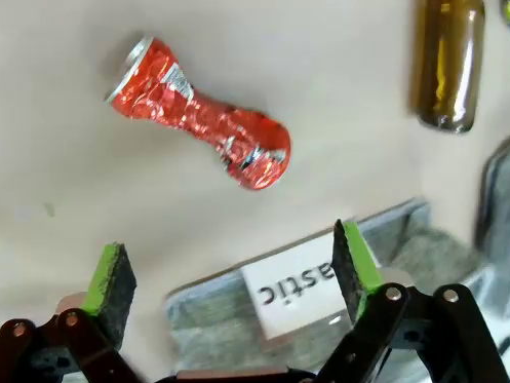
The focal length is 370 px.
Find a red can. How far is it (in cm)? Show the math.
Pixel: (198, 112)
Edges: (128, 70), (288, 164)
Apparent span = √((288 - 128)² + (164 - 70)²) = 186 px
Physical span ≈ 11.5 cm
Depth = focal length · physical span / apparent span = 370 · 11.5 / 186 = 22.9 cm
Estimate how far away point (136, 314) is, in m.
0.316
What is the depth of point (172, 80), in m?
0.211
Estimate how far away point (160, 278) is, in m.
0.307
